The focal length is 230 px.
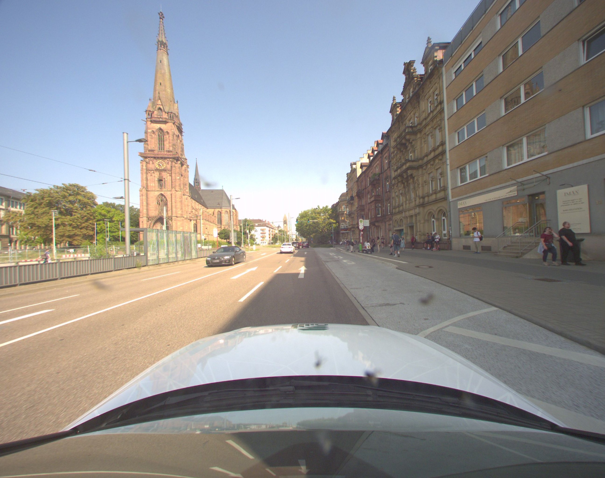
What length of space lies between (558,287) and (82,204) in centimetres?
8546

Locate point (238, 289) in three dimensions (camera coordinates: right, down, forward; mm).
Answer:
(-2257, 1683, 7497)

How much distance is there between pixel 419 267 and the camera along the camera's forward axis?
10.5m

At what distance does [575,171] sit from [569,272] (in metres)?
6.50

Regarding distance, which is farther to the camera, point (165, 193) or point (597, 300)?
point (165, 193)

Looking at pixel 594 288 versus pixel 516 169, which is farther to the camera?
pixel 516 169

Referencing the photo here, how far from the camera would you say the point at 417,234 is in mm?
25876

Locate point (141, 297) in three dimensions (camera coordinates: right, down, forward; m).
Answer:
(-4.73, 1.70, 6.48)

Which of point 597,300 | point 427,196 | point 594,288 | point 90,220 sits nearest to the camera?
point 597,300

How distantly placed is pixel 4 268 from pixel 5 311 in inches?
180

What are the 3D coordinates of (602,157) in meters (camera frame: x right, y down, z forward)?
(12.83, -3.43, 9.83)

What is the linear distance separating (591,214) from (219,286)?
16418 millimetres

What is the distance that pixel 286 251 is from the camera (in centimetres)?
2966

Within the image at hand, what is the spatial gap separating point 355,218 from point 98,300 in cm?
5638

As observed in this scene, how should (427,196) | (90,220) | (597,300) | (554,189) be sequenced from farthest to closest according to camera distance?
(90,220) → (427,196) → (554,189) → (597,300)

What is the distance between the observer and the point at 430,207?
23.6 m

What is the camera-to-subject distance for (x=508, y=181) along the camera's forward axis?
47.2ft

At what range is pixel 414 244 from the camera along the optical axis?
25.7m

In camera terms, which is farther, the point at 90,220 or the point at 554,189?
the point at 90,220

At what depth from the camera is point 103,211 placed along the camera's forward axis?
198 ft

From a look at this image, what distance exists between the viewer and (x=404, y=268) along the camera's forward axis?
33.3 feet

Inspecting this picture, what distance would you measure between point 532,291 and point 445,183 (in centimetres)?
1856

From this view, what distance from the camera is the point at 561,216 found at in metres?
11.4
